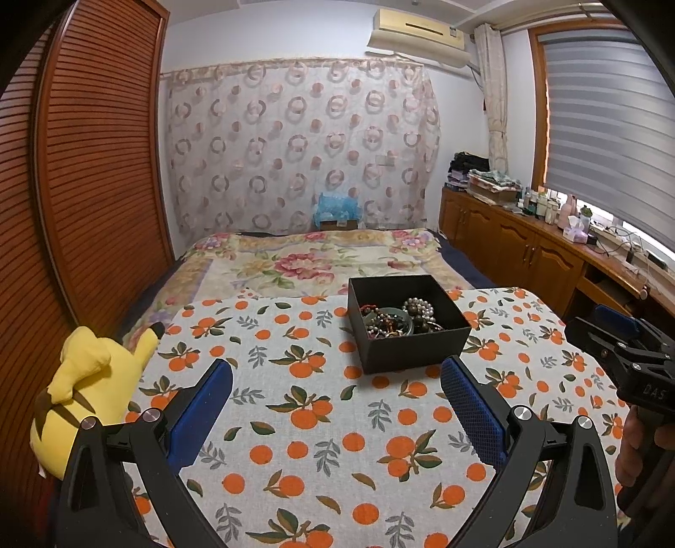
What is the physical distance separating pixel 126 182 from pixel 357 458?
115.1cm

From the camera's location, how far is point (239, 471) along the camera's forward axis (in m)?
0.18

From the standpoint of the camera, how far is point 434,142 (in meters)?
1.90

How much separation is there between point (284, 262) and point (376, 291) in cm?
89.8

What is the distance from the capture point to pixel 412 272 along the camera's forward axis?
1.13 meters

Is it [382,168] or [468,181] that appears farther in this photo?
[382,168]

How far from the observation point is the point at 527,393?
0.792 feet

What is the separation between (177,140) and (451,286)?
223.5cm

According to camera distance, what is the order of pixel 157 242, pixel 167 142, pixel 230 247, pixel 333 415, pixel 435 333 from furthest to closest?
pixel 167 142
pixel 230 247
pixel 157 242
pixel 435 333
pixel 333 415

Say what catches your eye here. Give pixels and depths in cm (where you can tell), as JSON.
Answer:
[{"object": "black box", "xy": [407, 324], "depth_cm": 32.7}, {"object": "yellow plush toy", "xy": [89, 388]}, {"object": "floral bedspread", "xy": [304, 261], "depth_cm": 124.0}]

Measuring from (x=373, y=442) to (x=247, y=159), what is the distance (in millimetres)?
2114

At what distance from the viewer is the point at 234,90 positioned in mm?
1497

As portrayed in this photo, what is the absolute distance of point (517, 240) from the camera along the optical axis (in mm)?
1339

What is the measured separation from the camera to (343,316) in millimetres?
381

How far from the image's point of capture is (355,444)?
21.2cm

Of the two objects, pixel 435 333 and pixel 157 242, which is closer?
pixel 435 333

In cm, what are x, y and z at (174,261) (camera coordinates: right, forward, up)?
(-88.4, 120.8, 13.9)

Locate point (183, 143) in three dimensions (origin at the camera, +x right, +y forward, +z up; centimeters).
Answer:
(-126.2, 161.3, 117.9)
